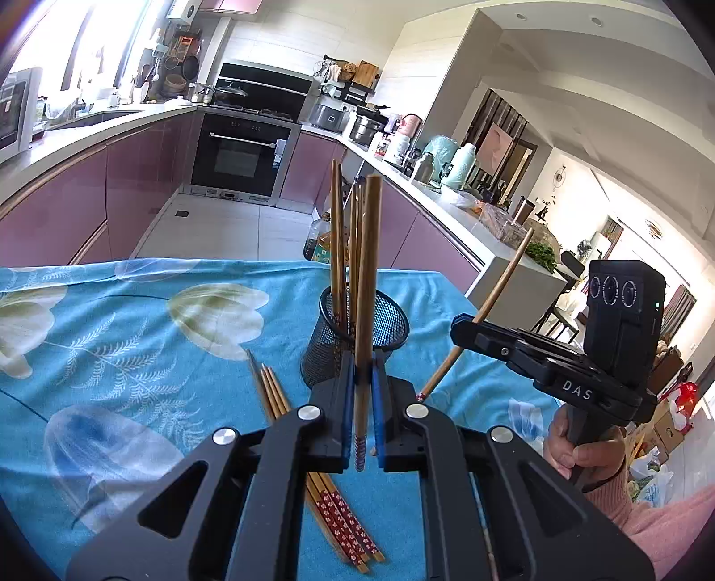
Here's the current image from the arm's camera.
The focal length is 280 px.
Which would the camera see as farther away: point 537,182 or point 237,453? point 537,182
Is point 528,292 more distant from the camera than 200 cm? no
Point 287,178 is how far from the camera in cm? 219.0 cm
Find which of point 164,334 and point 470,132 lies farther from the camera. point 470,132
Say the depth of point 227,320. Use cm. 29.9 cm
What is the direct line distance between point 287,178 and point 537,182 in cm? 426.8 cm
